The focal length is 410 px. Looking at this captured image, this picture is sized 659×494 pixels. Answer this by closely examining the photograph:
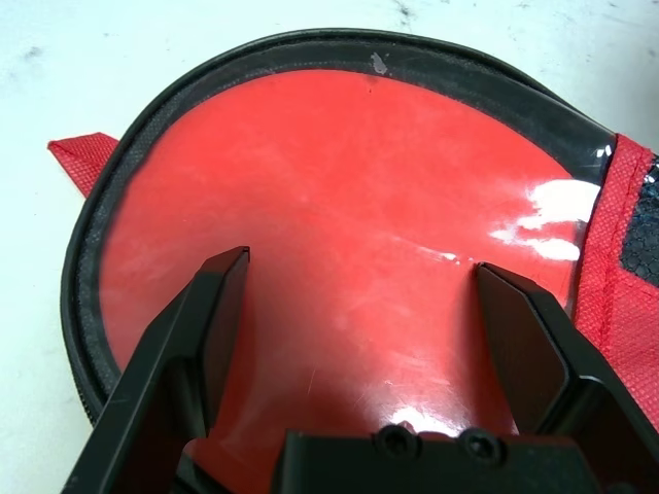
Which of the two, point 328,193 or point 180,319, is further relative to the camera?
point 328,193

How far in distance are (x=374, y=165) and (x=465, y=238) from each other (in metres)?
0.040

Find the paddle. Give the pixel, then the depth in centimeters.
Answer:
(340, 206), 13.4 centimeters

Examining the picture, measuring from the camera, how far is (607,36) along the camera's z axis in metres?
0.190

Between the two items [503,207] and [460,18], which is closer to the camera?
[503,207]

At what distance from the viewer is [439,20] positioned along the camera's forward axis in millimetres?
193

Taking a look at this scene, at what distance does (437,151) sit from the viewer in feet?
0.473

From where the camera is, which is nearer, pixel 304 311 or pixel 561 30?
pixel 304 311

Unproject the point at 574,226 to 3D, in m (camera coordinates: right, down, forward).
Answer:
(0.080, -0.007, 0.133)

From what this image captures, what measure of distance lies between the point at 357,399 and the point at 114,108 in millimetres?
141

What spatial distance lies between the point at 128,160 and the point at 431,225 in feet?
0.338

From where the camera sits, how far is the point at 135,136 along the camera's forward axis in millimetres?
138

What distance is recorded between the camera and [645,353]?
117mm

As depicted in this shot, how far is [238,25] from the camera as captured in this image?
0.576 feet

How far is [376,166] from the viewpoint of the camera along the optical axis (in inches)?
5.55

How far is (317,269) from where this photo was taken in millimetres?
125

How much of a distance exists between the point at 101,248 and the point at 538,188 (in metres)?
0.144

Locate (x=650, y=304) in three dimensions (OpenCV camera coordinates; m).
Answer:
(0.096, 0.016, 0.121)
